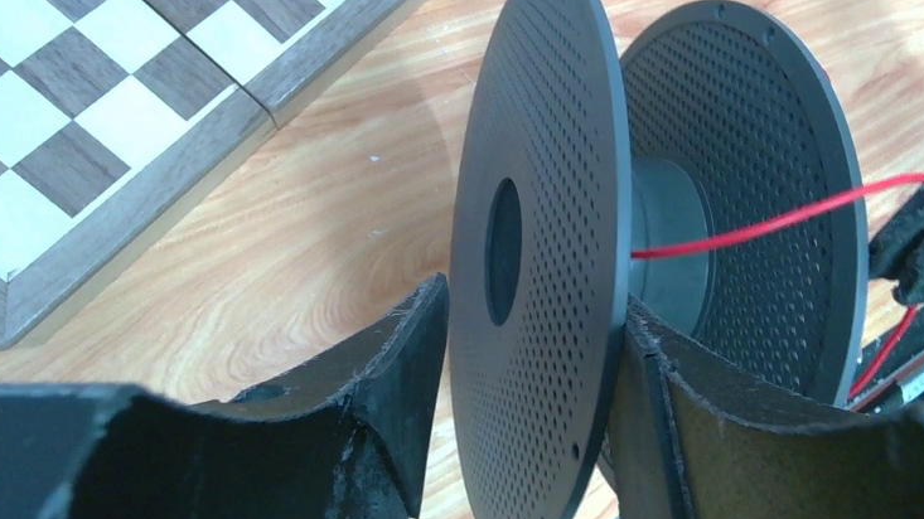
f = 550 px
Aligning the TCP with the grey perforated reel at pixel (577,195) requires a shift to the right.
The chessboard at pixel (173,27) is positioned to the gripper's left.
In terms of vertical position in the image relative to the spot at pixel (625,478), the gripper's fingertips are further up.
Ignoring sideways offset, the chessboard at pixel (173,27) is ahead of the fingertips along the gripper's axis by 14.6 centimeters.
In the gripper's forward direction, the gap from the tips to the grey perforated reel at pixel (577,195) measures 0.8 centimeters.
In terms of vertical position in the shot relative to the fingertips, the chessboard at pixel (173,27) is further up.
